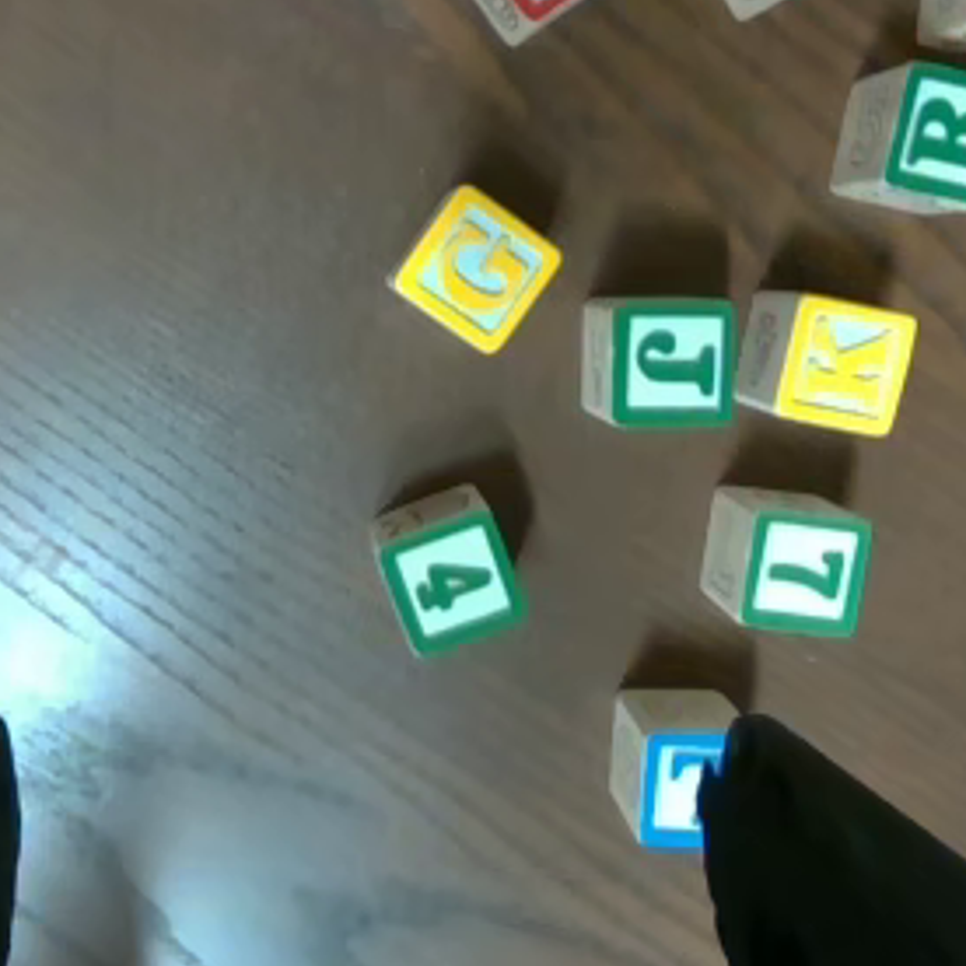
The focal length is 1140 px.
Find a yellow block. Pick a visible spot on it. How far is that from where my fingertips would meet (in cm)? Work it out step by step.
Where the fingertips would meet: at (343, 783), depth ~ 9.5 cm
Yellow block: at (474, 274), depth ~ 26.8 cm
Ahead = object depth - fingertip depth = 26.8 - 9.5 = 17.3 cm
Right of the fingertips ~ 2.9 cm
Down from the fingertips ~ -5.9 cm
Straight-line distance = sqrt(ahead**2 + right**2 + down**2) = sqrt(17.3**2 + 2.9**2 + (-5.9)**2) = 18.5 cm
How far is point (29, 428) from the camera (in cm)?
29.8
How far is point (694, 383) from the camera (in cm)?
27.2
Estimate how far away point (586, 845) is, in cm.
31.6
